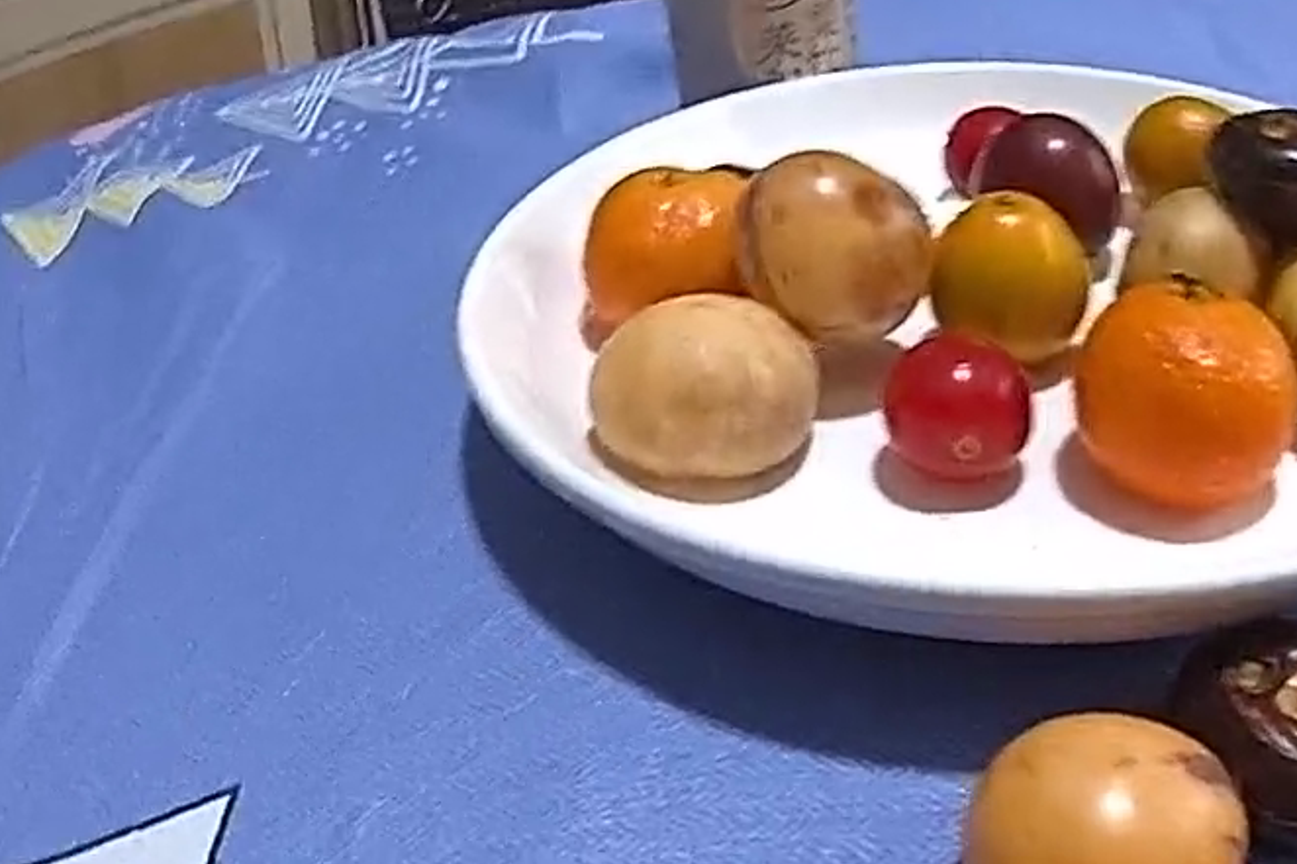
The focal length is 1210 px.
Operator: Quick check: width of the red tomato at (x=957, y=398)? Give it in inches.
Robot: 1.1 inches.
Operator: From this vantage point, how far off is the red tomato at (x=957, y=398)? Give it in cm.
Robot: 22.7 centimeters.
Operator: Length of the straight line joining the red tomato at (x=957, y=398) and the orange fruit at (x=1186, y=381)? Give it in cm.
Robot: 4.4 centimeters.
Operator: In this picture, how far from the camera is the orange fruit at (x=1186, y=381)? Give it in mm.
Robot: 210 millimeters.
